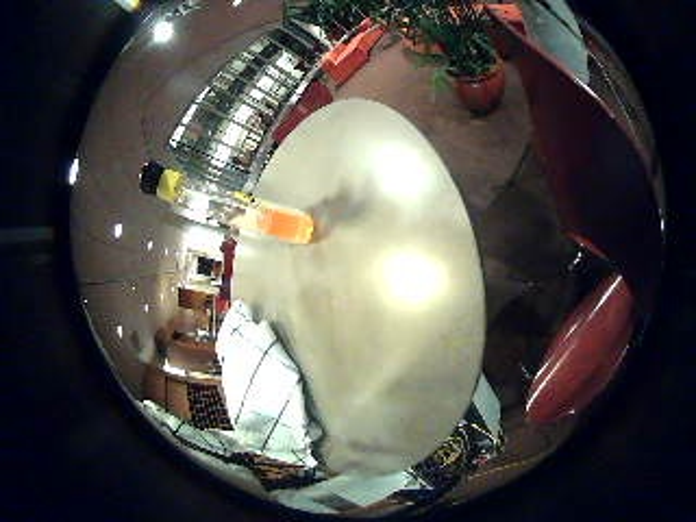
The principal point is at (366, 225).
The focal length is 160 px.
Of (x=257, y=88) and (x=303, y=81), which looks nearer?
(x=257, y=88)

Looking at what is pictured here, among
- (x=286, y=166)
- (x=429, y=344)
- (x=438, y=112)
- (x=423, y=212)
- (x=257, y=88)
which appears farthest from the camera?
(x=257, y=88)

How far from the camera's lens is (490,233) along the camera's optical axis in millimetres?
687

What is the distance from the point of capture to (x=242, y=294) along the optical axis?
0.407 m

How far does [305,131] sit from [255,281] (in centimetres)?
40.3

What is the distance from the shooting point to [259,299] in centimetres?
28.8

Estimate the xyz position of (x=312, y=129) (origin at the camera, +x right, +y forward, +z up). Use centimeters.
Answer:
(-14.0, 35.2, 21.8)

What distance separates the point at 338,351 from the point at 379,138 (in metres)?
0.227

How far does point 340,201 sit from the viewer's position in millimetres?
187

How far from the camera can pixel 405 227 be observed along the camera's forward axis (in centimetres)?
12.3

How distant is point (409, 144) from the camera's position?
142 mm

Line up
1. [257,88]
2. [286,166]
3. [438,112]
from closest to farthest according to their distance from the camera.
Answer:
[286,166] < [438,112] < [257,88]

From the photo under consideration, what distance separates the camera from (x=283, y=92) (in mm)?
3872

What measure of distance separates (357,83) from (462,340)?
3.252m

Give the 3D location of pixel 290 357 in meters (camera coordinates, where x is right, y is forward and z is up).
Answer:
(-0.111, 0.167, -0.193)

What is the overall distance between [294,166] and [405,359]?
389 mm

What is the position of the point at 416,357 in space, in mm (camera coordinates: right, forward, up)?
(31, 86, -93)

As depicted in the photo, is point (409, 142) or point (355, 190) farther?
point (355, 190)

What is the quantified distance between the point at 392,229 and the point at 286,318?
210 millimetres

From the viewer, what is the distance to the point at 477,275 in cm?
8.1

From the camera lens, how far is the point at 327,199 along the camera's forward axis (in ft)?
0.679

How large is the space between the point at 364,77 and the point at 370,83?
50.6 cm
